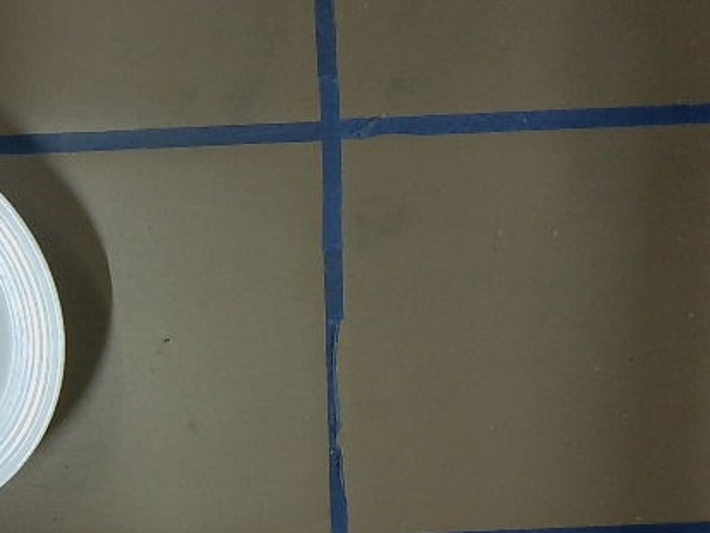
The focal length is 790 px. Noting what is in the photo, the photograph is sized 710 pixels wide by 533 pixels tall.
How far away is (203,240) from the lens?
41.9 cm

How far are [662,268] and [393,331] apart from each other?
0.488 feet

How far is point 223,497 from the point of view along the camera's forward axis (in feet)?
1.485

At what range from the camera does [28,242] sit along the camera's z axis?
0.381 m

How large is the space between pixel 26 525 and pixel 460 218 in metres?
0.305

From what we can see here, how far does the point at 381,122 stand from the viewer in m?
0.412

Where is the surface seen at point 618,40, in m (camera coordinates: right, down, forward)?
(0.132, -0.114, 0.410)

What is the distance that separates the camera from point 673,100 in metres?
0.419

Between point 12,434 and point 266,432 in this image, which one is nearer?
point 12,434

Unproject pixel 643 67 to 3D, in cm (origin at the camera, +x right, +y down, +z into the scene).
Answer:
(14.6, -10.1, 41.4)

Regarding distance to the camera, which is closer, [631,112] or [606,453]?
[631,112]

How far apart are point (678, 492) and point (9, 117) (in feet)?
1.397

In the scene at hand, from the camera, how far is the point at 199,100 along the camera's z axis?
40.3 cm

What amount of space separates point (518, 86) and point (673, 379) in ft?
0.611

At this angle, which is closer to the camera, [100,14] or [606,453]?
[100,14]

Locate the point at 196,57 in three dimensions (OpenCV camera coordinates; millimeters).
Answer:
(-80, -106, 399)

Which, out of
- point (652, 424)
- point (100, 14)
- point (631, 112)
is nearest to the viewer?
point (100, 14)

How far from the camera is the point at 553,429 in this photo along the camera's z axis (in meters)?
0.455

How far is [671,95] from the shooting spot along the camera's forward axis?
1.372 ft

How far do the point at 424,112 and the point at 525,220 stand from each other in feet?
0.260

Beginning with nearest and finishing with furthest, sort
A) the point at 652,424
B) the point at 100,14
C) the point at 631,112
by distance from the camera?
the point at 100,14 < the point at 631,112 < the point at 652,424

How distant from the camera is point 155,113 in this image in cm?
40.3

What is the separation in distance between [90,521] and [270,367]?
14.2cm
